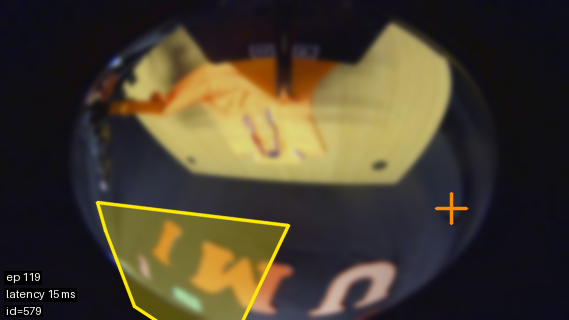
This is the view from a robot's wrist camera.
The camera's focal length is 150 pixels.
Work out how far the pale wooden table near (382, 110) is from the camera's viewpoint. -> 253 mm
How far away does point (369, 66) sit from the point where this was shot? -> 179 mm
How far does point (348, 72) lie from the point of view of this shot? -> 204 mm
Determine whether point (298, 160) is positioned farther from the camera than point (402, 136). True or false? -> true
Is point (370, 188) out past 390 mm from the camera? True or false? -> true
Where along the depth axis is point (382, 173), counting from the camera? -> 457 mm
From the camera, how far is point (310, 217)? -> 477 mm
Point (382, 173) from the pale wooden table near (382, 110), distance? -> 325 mm
